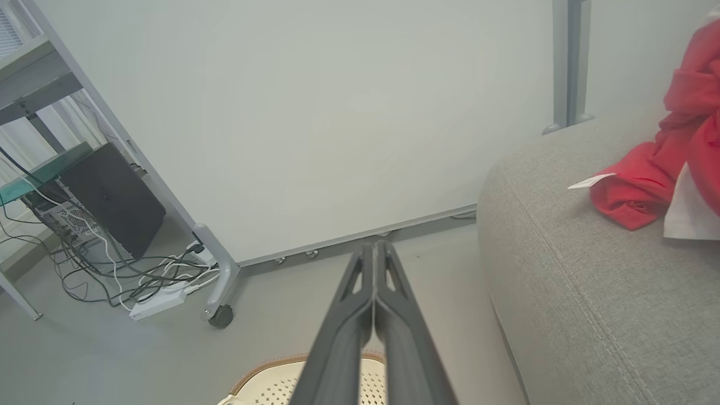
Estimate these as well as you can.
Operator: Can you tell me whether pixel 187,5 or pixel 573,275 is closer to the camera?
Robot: Pixel 573,275.
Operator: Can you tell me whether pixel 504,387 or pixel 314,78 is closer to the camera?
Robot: Pixel 504,387.
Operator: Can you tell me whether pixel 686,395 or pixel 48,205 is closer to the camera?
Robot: Pixel 686,395.
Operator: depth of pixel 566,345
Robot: Around 24 cm.
